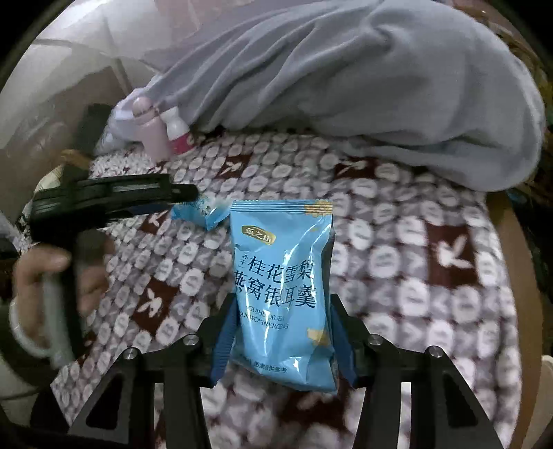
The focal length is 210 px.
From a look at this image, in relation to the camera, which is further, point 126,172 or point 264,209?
point 126,172

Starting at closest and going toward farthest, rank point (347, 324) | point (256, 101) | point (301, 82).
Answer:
point (347, 324), point (301, 82), point (256, 101)

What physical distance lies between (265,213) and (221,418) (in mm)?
148

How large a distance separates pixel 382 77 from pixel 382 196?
4.50 inches

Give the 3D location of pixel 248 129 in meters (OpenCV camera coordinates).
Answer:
(-0.055, -0.214, 0.350)

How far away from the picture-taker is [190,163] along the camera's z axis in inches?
13.59

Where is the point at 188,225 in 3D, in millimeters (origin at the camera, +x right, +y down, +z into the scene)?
(-112, -24, 250)

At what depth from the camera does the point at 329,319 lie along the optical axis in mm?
102

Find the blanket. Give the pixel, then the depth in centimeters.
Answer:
[414, 262], 13.6 centimeters

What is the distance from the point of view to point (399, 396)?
0.044m

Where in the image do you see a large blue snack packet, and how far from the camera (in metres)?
(282, 283), 0.113 metres

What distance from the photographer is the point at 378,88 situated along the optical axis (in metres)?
0.135

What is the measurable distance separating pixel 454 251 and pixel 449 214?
41mm

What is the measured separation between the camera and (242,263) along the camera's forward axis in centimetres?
12.4

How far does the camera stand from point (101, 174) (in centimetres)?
51.6

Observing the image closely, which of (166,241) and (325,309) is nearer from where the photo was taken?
(325,309)

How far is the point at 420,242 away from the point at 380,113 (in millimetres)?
125

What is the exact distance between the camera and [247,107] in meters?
0.252

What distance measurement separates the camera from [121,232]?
0.287 meters
